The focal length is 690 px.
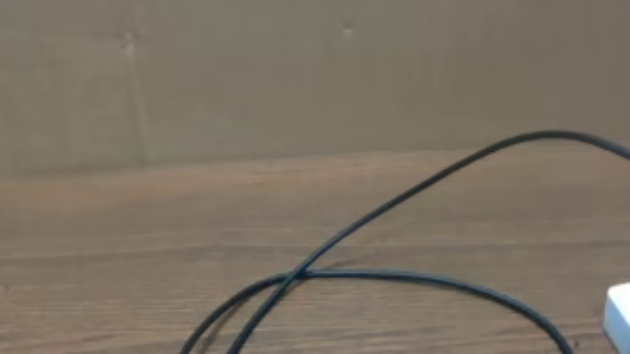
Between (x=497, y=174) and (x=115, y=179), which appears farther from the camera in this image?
(x=115, y=179)

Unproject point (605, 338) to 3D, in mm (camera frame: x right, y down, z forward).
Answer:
(156, 88, 388)

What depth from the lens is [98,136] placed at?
2.065 feet

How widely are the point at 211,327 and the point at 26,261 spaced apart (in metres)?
0.175

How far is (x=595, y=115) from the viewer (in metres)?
0.622

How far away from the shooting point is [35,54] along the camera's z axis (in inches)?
23.54

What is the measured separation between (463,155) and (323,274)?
0.217 m

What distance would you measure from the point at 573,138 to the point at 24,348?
0.480 metres

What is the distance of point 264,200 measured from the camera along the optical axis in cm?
56.0

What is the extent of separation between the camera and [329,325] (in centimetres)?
40.8

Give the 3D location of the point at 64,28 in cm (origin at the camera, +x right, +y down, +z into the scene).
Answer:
(-22.1, -13.1, 58.9)

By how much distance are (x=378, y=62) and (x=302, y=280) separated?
0.765 ft

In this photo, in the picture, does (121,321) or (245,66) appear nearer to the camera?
(121,321)

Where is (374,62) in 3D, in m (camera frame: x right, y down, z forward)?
(0.049, -0.098, 0.603)

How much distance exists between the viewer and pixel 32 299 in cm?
44.6

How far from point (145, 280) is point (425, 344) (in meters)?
0.192

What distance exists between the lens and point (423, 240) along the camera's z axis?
491 millimetres

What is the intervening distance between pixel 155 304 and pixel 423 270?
0.574 feet

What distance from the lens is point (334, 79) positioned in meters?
0.609

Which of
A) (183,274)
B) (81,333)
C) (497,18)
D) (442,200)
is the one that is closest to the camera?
(81,333)

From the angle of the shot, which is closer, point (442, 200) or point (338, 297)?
point (338, 297)

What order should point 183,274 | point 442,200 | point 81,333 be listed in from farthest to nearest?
point 442,200
point 183,274
point 81,333

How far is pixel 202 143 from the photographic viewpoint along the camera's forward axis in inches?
24.91
